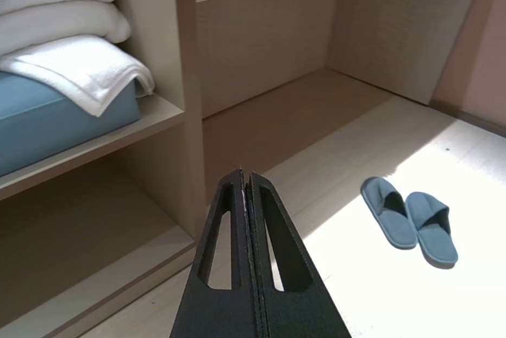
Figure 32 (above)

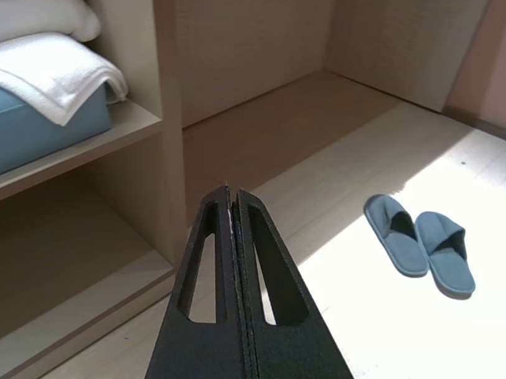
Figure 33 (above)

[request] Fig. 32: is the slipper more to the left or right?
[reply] right
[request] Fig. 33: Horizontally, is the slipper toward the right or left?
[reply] right
